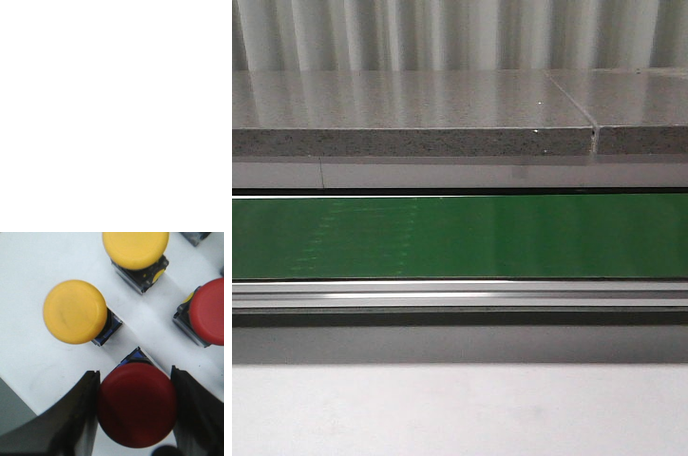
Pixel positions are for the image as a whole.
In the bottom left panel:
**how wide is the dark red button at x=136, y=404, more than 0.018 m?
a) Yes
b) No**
a) Yes

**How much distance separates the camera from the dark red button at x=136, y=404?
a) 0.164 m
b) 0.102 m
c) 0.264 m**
b) 0.102 m

